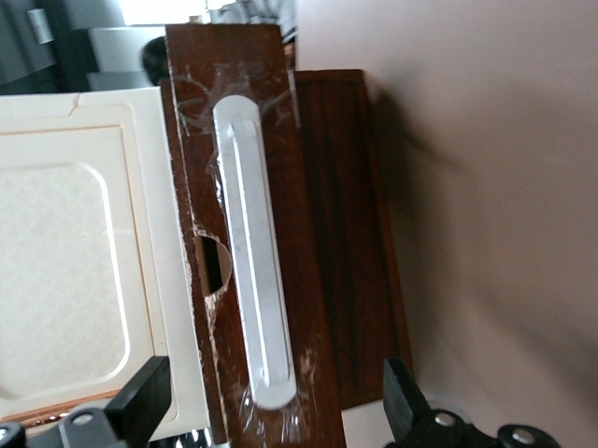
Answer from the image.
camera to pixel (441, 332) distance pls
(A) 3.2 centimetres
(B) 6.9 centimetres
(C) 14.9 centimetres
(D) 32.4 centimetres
(D) 32.4 centimetres

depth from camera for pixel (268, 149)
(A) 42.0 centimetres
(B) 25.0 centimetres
(B) 25.0 centimetres

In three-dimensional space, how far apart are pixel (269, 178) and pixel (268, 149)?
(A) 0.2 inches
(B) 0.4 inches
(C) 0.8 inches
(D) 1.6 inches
(C) 0.8 inches

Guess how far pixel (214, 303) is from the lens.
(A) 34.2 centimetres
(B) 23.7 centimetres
(B) 23.7 centimetres

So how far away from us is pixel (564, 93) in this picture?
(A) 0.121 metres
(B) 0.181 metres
(B) 0.181 metres

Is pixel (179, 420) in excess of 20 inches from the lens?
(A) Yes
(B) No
(B) No

